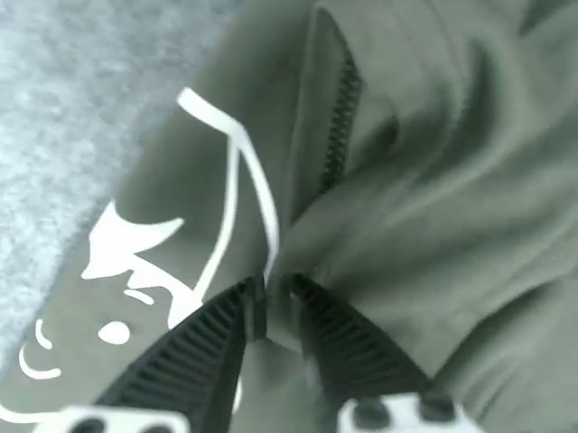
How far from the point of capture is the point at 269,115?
0.11 metres

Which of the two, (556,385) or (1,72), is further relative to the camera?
(556,385)

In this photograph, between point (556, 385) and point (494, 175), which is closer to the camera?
point (494, 175)

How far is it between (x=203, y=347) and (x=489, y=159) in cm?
9.2

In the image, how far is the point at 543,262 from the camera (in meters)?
0.13

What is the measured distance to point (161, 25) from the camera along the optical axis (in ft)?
0.38

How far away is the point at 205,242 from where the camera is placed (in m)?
0.13

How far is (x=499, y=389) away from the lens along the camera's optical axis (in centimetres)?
14.1

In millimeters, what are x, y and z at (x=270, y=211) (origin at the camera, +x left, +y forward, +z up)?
(5, 123, 2)

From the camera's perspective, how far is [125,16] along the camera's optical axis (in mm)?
114

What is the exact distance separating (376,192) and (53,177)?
0.10 metres

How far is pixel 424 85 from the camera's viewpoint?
4.44 inches

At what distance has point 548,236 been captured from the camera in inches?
4.82

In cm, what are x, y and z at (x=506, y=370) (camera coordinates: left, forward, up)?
(-7.4, 13.8, -5.2)

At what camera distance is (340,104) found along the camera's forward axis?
11.4 centimetres

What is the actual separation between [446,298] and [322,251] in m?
0.04

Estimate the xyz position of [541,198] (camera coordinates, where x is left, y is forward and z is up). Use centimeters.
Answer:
(-7.4, 12.0, 0.6)

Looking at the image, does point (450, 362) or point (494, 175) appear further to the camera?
point (450, 362)

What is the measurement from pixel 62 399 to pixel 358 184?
13.0 cm

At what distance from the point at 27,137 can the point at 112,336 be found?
69 millimetres
